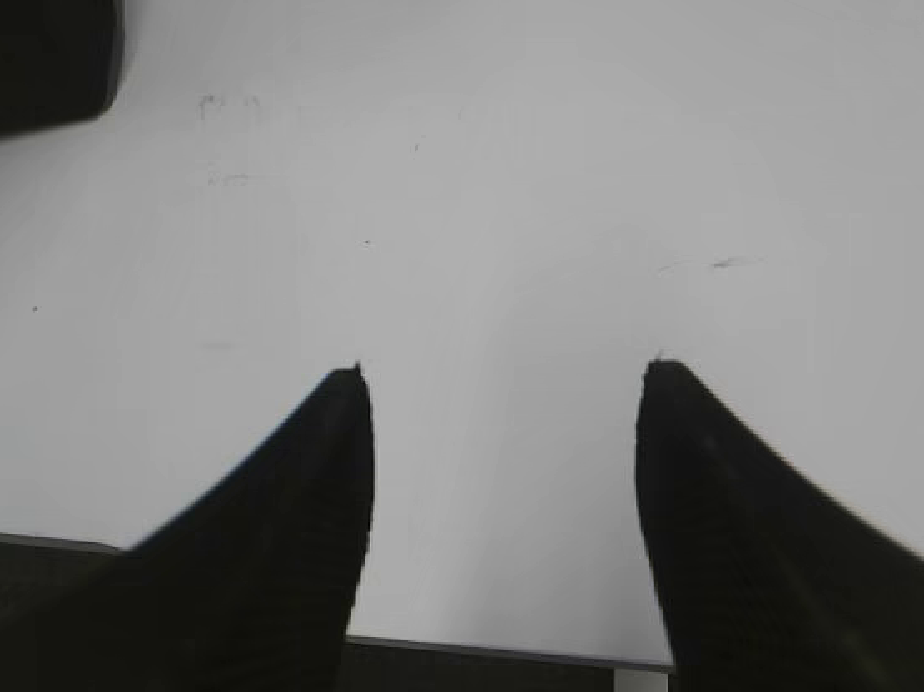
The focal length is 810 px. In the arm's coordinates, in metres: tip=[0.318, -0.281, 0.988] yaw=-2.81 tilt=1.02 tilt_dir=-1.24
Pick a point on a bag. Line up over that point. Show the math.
Bag: pixel (40, 10)
Going straight down, the gripper lands at: (497, 662)
Gap right in the picture ≈ -0.221 m
Gap up in the picture ≈ 0.283 m
Picture right, in the arm's axes = (cos(yaw), sin(yaw)) = (cos(-2.81), sin(-2.81)) = (-0.946, -0.326)
Picture up, in the arm's axes = (-sin(yaw), cos(yaw)) = (0.326, -0.946)
Move = gap right · picture right + gap up · picture up = -0.221 · (-0.946, -0.326) + 0.283 · (0.326, -0.946) = (0.301, -0.196) m
Target = tip + move = (0.318, -0.281) + (0.301, -0.196) = (0.619, -0.477) m
Distance to move = √(0.301² + (-0.196)²) = 0.359 m
Lined up already (within 0.02 m)? 0.359 ≥ 0.02, so no
